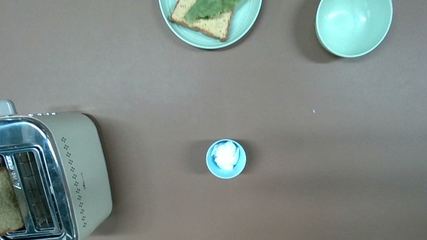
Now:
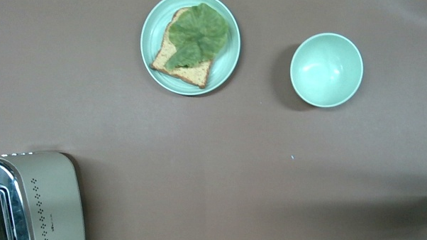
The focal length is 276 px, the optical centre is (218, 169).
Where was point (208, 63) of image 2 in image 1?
[229, 13]
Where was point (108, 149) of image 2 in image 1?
[129, 108]
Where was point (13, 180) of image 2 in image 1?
[46, 139]
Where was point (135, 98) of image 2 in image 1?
[154, 54]
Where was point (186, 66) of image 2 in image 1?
[207, 17]
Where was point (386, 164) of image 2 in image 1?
[408, 116]
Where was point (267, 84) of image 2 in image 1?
[290, 34]
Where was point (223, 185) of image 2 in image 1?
[245, 141]
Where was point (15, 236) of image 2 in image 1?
[52, 193]
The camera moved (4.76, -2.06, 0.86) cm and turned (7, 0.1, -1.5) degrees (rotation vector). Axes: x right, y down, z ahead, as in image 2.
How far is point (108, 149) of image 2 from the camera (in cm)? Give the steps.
Same point in image 1: (129, 108)
Lens distortion: small
Without the rotation = (129, 108) rotated by (-7, -0.1, 1.5) degrees = (131, 140)
Parallax in x = 131 - 108 = 23 px
Pixels from centre = 131 - 218 = -87 px
Depth = (focal length * move right - pixels from centre * move ahead) / parallax = (276 * 4.76 - (-87) * 0.86) / 23 = (1313.76 - (-74.82)) / 23 = 1388.58 / 23 = 60.4 cm
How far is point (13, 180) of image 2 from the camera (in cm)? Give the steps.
Same point in image 1: (46, 139)
Lens distortion: small
Without the rotation = (46, 139) rotated by (-7, -0.1, 1.5) degrees = (47, 168)
Parallax in x = 47 - 13 = 34 px
Pixels from centre = 47 - 218 = -171 px
Depth = (focal length * move right - pixels from centre * move ahead) / parallax = (276 * 4.76 - (-171) * 0.86) / 34 = (1313.76 - (-147.06)) / 34 = 1460.82 / 34 = 43.0 cm
